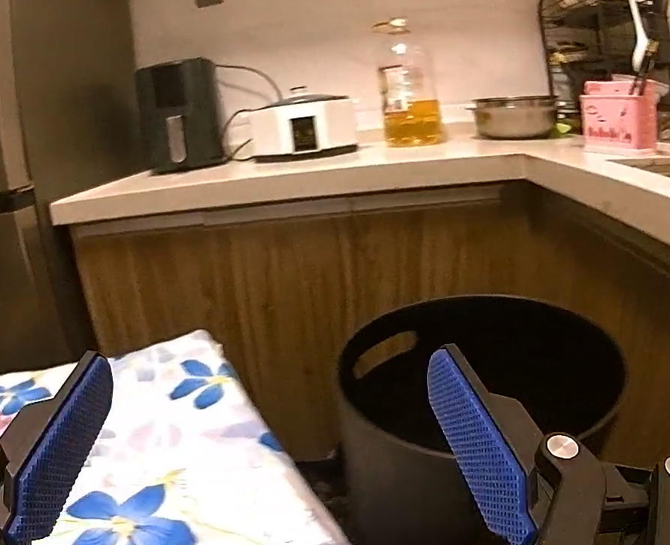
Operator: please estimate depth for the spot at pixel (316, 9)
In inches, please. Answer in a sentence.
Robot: It's 47.8 inches away.
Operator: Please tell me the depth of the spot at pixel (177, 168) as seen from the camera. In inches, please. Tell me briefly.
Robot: 43.0 inches or so.
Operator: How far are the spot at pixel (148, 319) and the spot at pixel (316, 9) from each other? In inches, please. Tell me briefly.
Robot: Somewhere around 39.4 inches.
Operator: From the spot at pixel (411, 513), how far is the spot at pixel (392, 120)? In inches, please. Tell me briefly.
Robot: 40.1 inches or so.
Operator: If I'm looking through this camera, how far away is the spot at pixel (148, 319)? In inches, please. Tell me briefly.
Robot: Approximately 37.1 inches.
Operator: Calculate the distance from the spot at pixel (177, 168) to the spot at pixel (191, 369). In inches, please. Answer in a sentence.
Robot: It's about 29.3 inches.
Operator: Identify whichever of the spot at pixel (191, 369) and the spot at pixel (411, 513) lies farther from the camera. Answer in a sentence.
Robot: The spot at pixel (191, 369) is the farther one.
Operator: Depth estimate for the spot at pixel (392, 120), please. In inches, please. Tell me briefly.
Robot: 44.1 inches from the camera.
